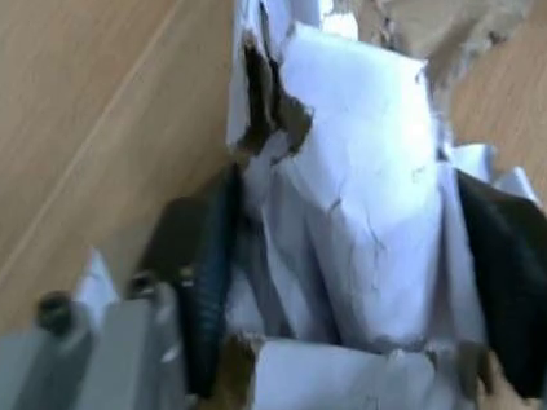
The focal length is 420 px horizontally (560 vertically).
Can you tell if the point at (x=380, y=302) is closer to the camera than the point at (x=234, y=285)?
[A] Yes
[B] No
-> [A] Yes
Estimate depth: the point at (x=170, y=44).
[A] 8.9 centimeters
[B] 16.9 centimeters
-> [B] 16.9 centimeters
does the crumpled white paper wad at (x=357, y=161) exceed 4 centimeters in distance from the camera
[A] Yes
[B] No
-> [A] Yes
Which of the point at (x=289, y=183) and the point at (x=250, y=211) is at the greater distance from the camera?
[A] the point at (x=289, y=183)
[B] the point at (x=250, y=211)
-> [B] the point at (x=250, y=211)
